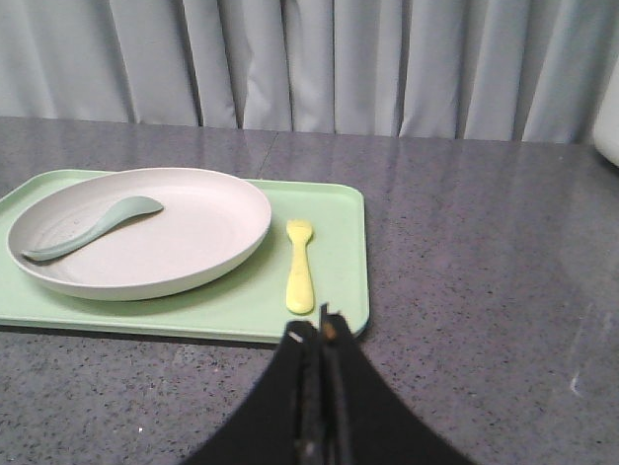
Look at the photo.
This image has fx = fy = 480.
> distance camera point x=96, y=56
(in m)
0.752
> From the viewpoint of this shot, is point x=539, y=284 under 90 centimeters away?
Yep
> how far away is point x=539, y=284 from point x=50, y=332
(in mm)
388
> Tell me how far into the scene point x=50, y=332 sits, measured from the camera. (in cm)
35.2
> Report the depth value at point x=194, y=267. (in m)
0.426
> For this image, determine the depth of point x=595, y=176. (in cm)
64.0
